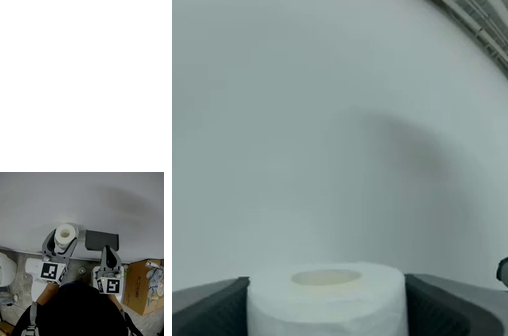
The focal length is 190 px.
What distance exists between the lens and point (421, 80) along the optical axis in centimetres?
42.7

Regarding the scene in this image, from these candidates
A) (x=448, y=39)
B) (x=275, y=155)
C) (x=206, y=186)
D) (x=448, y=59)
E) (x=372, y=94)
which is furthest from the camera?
(x=448, y=39)

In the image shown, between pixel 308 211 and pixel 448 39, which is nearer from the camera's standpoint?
pixel 308 211

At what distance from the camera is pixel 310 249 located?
0.565 feet

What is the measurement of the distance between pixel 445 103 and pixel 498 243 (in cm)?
36.3

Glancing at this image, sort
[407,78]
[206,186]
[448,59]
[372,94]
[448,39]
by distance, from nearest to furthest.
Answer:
[206,186] → [372,94] → [407,78] → [448,59] → [448,39]

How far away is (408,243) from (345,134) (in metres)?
0.16

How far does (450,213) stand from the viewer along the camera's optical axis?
0.29m

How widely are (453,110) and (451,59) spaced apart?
35.3 centimetres

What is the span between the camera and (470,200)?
343mm

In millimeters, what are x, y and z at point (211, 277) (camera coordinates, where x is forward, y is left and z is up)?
(124, 108, -90)

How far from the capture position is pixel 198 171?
152mm

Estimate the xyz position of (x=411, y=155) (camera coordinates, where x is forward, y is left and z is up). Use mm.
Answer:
(294, -112, 20)

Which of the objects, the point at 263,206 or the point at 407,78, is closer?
the point at 263,206

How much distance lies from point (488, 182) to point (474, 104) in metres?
0.30

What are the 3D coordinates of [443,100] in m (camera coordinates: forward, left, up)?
(0.444, -0.257, 0.173)

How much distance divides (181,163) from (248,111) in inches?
3.54

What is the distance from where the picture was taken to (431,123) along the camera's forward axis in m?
0.37

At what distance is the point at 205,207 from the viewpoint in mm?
144

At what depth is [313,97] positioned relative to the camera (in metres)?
0.25

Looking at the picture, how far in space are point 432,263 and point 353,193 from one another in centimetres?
15.8

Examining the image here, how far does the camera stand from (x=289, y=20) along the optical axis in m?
0.30

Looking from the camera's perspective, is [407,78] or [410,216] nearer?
[410,216]
